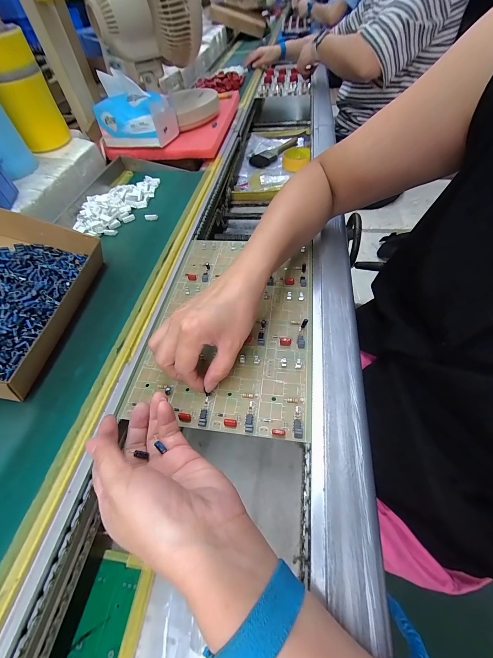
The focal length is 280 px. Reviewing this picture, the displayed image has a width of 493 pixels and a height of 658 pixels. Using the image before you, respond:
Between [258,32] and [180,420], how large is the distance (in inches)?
73.59

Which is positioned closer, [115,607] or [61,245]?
[115,607]

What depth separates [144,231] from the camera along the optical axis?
0.457 m

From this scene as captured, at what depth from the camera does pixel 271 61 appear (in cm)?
98.3

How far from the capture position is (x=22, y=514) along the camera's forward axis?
0.220 metres

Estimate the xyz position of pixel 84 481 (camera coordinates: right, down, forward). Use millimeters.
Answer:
(-141, 131, 238)

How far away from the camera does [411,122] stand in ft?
0.872

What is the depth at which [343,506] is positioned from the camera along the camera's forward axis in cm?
20.4

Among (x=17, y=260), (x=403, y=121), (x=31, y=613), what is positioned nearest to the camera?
(x=31, y=613)

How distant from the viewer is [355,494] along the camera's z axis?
0.208 meters

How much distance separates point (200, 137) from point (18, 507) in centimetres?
67.5

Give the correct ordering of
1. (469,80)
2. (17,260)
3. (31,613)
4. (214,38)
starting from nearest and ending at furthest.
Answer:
(31,613)
(469,80)
(17,260)
(214,38)

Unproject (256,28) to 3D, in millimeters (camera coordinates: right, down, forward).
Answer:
(48, -1437, 1318)

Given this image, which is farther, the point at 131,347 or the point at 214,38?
the point at 214,38

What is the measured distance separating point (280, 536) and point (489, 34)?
471 mm

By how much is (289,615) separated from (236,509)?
5.2cm

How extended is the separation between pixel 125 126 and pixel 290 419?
24.33 inches

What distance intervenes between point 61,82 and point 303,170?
2.072ft

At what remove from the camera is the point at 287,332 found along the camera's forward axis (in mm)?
321

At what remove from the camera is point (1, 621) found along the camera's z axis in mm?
182

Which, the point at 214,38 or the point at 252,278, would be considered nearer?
the point at 252,278

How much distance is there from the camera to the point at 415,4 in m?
0.623

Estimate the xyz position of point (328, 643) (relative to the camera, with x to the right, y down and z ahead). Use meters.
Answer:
(0.040, 0.154, 0.135)
